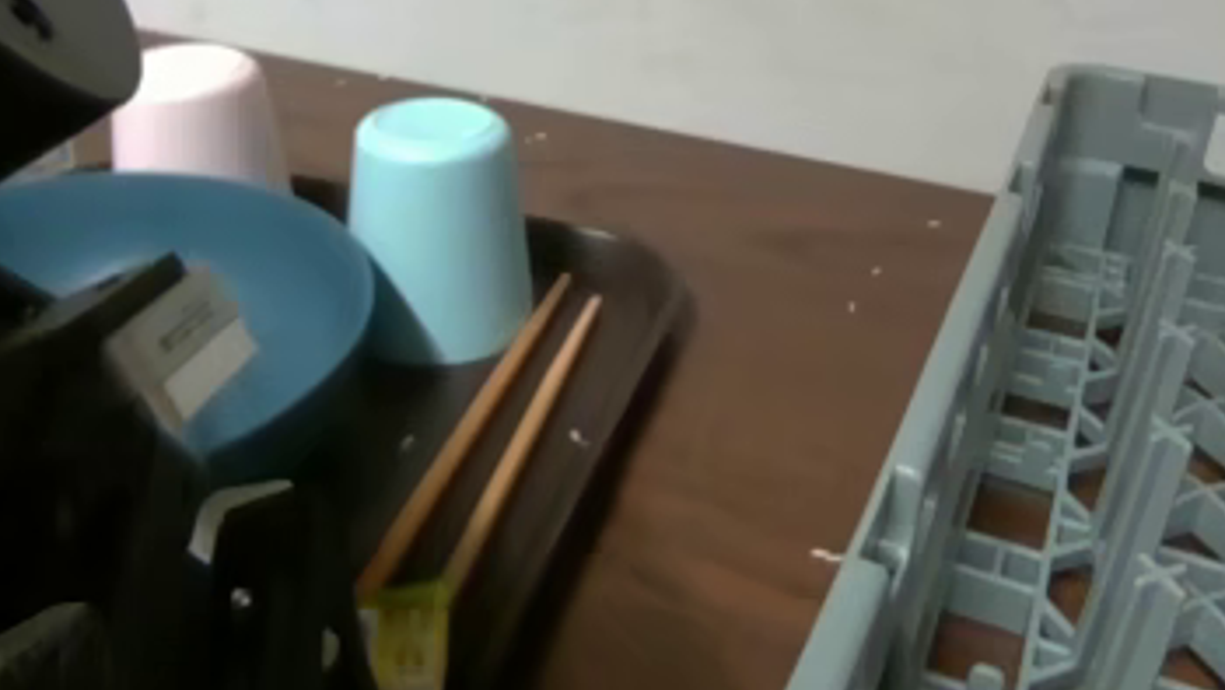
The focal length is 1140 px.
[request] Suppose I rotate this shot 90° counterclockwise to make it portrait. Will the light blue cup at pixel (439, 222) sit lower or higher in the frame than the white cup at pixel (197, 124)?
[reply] Higher.
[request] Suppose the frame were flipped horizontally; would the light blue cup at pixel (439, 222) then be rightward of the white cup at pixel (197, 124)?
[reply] No.
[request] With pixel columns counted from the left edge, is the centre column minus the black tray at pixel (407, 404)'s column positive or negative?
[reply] Positive.
